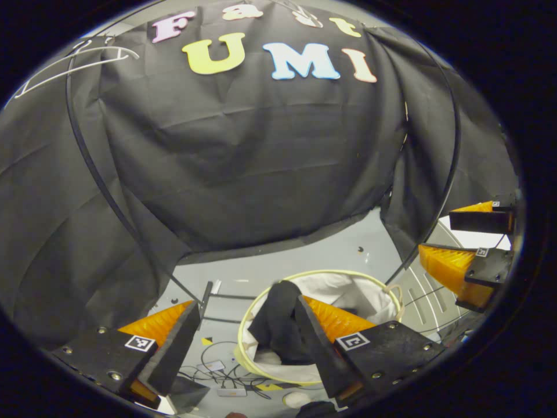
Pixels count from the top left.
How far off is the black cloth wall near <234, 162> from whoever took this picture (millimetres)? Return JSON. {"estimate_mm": 778}
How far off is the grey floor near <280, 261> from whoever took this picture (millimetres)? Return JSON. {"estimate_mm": 1116}
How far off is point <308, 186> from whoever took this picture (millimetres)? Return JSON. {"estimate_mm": 919}
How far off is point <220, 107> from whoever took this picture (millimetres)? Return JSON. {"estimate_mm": 625}
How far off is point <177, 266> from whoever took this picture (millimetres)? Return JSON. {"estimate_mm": 1078}
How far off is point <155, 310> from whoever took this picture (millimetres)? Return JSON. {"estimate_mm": 798}
